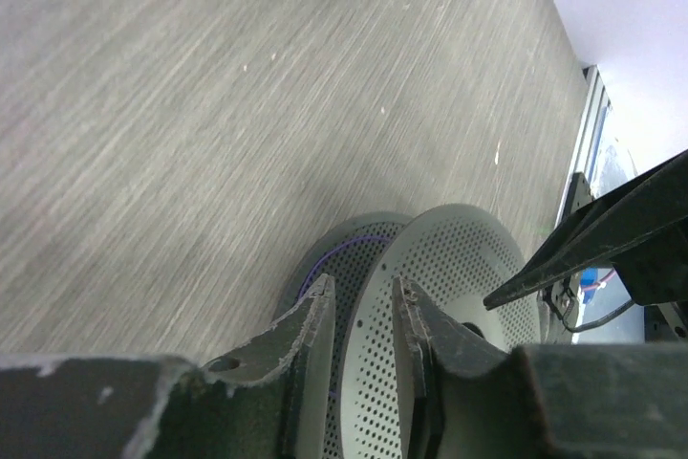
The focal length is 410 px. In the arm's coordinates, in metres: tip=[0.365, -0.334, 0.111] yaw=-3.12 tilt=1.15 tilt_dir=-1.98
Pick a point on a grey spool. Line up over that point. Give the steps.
Grey spool: at (453, 251)
Going straight down, the gripper lands at: (243, 279)
Offset right in the picture ≈ 0.098 m
Offset up in the picture ≈ 0.017 m
Picture right, in the arm's axes = (cos(yaw), sin(yaw)) = (cos(-3.12), sin(-3.12)) = (-1.000, -0.022)
Picture up, in the arm's axes = (-sin(yaw), cos(yaw)) = (0.022, -1.000)
Move = offset right × picture right + offset up × picture up = 0.098 × (-1.000, -0.022) + 0.017 × (0.022, -1.000) = (-0.098, -0.019) m
Target = tip + move = (0.365, -0.334) + (-0.098, -0.019) = (0.267, -0.353) m
Length of the move = √((-0.098)² + (-0.019)²) = 0.100 m
Lined up to begin with (within 0.02 m)? 0.100 ≥ 0.02, so no
